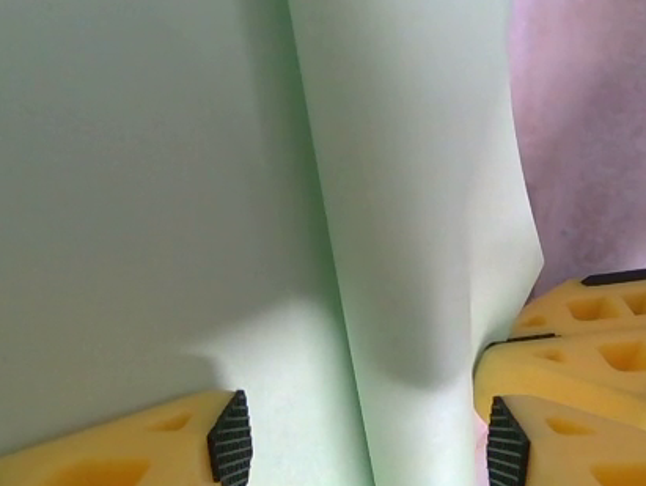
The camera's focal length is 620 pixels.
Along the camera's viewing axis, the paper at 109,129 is 74mm out.
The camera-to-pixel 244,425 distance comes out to 98mm.
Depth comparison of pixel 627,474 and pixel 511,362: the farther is pixel 511,362.
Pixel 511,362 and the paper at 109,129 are 91mm apart.
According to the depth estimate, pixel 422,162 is 113mm from the camera.
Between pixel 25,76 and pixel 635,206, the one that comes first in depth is pixel 25,76.
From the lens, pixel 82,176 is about 74mm away.
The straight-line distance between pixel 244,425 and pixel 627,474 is 54mm.
